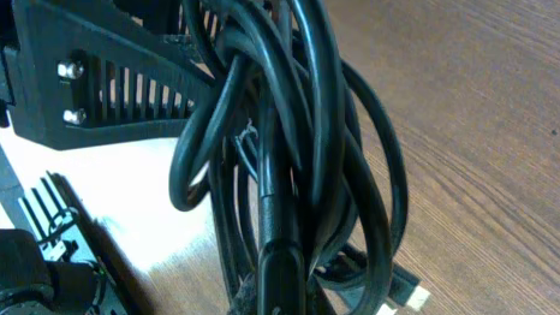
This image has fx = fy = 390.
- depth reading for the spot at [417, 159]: 392 mm
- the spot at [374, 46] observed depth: 449 mm
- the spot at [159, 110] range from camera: 142 mm
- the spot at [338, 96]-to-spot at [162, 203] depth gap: 421 mm
